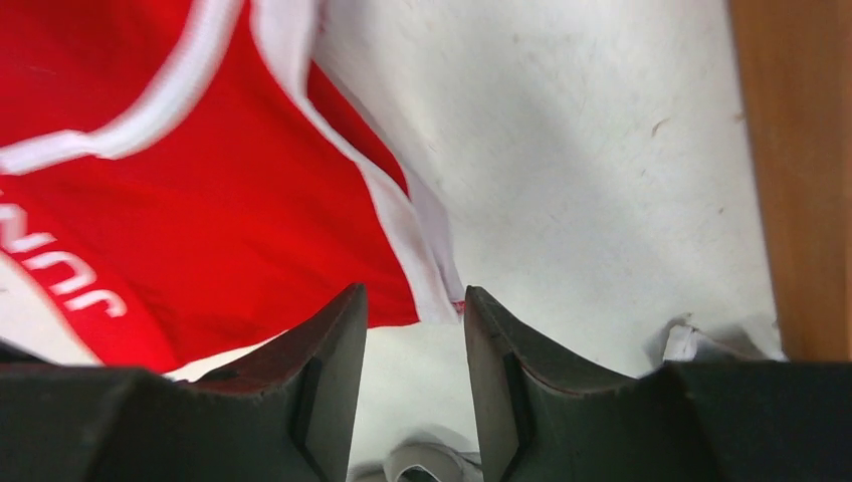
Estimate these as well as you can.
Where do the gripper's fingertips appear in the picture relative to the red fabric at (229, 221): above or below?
below
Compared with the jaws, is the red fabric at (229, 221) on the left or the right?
left
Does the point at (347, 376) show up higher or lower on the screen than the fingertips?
lower
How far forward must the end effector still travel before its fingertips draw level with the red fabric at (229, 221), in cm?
4 centimeters
